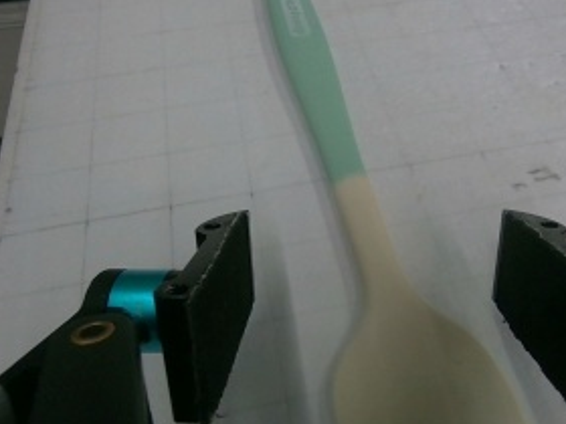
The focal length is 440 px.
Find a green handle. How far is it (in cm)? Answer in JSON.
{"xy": [302, 39], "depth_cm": 16.1}
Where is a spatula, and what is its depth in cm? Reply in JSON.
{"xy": [429, 414], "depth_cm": 9.9}
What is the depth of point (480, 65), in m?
0.158
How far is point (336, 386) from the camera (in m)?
0.102
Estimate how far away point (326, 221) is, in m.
0.125
